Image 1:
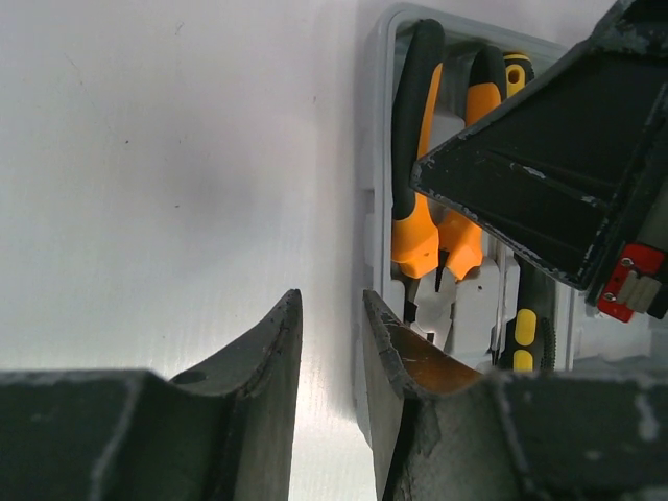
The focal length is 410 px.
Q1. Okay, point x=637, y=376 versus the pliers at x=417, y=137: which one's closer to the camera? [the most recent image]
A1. Point x=637, y=376.

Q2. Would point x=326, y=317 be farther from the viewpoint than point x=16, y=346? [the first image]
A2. Yes.

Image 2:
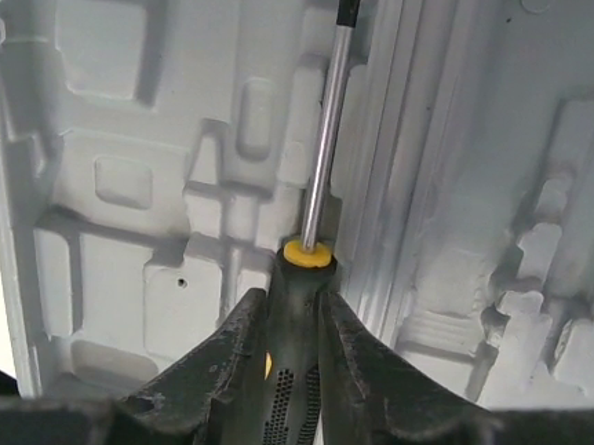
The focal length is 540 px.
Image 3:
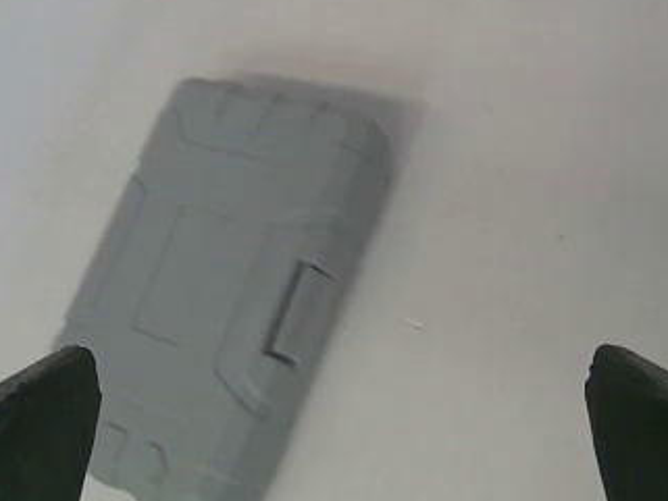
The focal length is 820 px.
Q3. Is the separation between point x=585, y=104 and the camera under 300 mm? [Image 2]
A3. Yes.

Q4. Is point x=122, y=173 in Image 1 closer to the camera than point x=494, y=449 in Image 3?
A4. Yes.

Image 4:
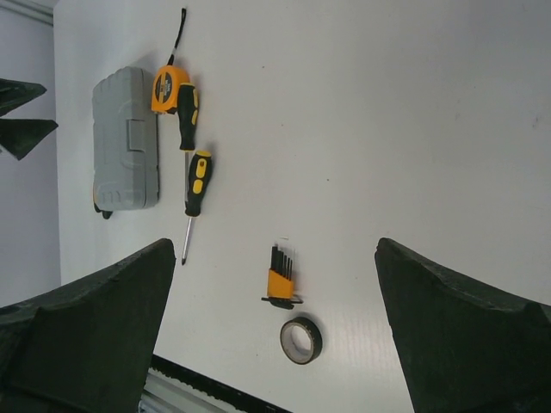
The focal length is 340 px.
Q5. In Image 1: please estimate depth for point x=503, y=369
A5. 214 mm.

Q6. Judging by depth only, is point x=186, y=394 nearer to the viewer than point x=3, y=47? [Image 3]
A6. Yes.

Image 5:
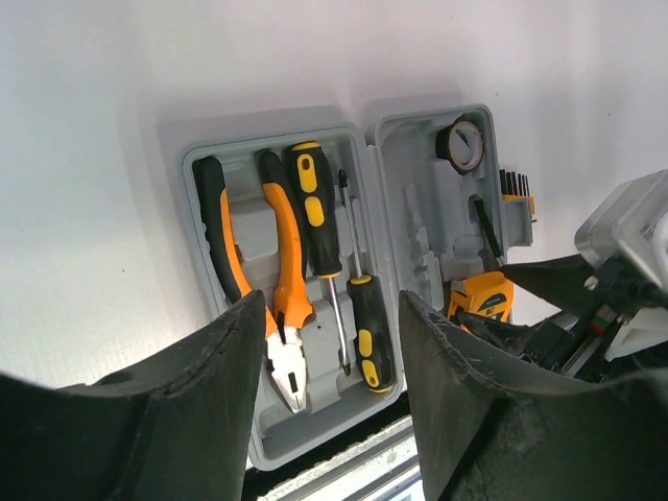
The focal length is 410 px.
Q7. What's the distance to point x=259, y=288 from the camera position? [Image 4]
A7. 364 mm.

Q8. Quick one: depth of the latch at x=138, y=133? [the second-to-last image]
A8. 456 mm.

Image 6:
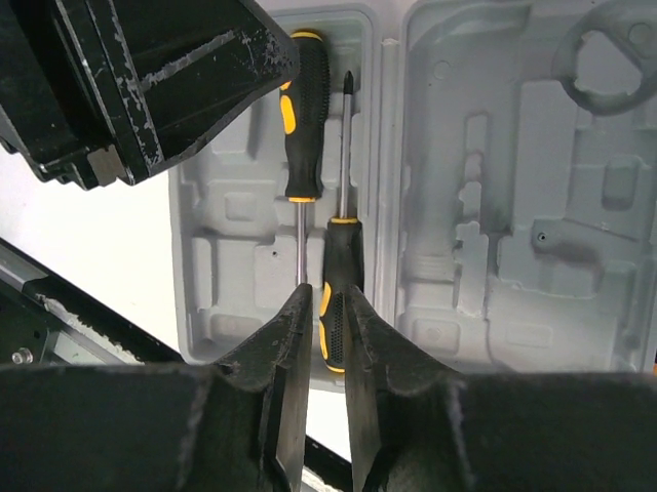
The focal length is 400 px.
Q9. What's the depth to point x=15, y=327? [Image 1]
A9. 141 mm.

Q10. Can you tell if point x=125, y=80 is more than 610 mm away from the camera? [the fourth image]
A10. No.

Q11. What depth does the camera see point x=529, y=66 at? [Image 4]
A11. 213 mm.

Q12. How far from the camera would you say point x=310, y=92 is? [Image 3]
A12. 440 mm.

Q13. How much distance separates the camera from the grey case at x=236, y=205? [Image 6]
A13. 238 mm.

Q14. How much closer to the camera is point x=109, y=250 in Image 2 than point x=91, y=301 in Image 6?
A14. 114 mm.

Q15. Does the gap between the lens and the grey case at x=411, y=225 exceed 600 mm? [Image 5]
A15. No.

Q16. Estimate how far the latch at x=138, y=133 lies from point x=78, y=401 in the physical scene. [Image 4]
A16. 430 mm.

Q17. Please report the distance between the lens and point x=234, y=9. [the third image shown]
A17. 482 mm.

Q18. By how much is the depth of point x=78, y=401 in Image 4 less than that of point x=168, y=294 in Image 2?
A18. 98 mm.

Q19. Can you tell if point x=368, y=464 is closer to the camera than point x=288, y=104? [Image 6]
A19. Yes.

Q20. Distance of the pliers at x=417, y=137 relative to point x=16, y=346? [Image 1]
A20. 173 mm.

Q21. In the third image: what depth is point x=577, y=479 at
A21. 325 mm.

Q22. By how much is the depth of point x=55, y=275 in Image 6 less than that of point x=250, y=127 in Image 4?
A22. 70 mm.

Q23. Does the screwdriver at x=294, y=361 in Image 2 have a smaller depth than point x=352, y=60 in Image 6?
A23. Yes.

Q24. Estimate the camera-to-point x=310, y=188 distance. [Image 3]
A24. 363 mm.

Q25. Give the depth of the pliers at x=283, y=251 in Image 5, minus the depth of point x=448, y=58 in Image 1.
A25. 44 mm.

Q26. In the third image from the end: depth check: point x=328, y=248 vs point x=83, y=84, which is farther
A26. Point x=83, y=84.

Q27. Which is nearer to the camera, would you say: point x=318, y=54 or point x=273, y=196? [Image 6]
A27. Point x=318, y=54.

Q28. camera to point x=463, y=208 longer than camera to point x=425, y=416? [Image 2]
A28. Yes.

